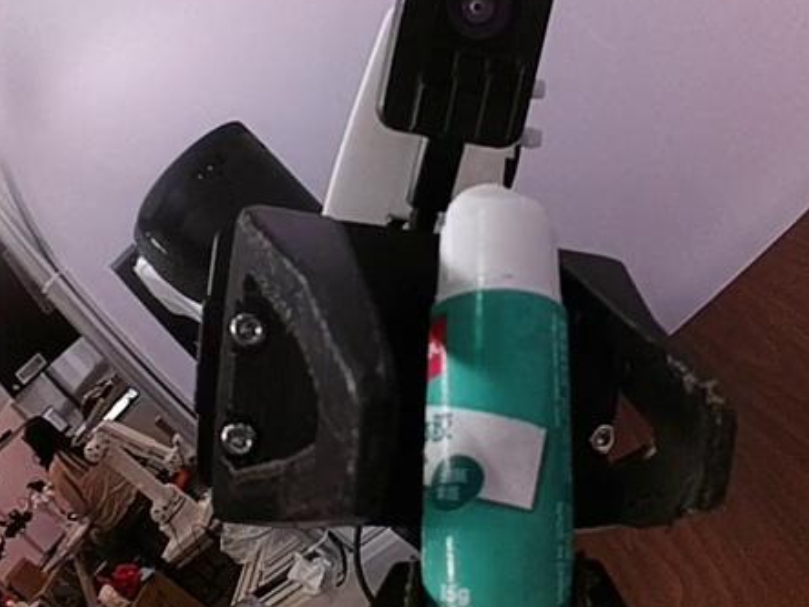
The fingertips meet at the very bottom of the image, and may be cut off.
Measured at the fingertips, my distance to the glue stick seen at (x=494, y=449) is 3.0 cm.
